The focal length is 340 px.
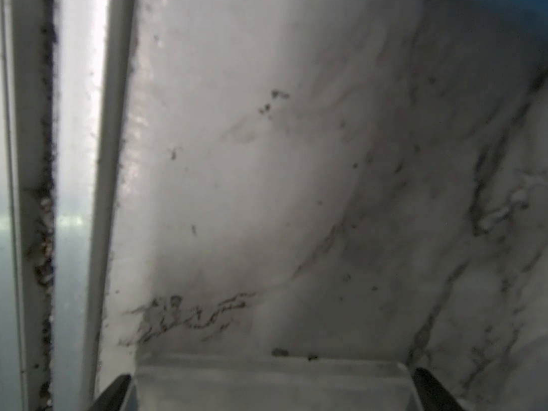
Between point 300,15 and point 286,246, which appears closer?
point 300,15

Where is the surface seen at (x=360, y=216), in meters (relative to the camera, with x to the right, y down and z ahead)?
(0.019, 0.002, 0.074)

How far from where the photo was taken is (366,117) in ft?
0.211

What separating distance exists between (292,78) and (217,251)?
4.0 cm

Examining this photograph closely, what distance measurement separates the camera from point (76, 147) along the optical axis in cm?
6.7

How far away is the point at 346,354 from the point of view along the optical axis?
0.095 meters

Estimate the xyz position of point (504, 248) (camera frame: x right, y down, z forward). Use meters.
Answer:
(0.052, 0.009, 0.078)

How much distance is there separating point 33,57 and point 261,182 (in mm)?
48

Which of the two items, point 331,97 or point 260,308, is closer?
point 331,97

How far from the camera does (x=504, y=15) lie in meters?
0.056

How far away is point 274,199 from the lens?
0.072 metres

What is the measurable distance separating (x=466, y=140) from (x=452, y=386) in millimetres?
72

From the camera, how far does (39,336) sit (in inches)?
3.81

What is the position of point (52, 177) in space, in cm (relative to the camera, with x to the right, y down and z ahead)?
(-4.8, -0.6, 7.2)

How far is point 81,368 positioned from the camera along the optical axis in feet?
0.326

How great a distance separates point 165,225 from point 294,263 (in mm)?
31

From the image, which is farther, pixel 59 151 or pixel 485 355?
pixel 485 355

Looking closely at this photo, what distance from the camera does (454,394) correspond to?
10.3cm

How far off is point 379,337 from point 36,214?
0.091m

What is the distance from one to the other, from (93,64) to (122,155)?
1.7cm

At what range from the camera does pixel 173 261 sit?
8.0 centimetres
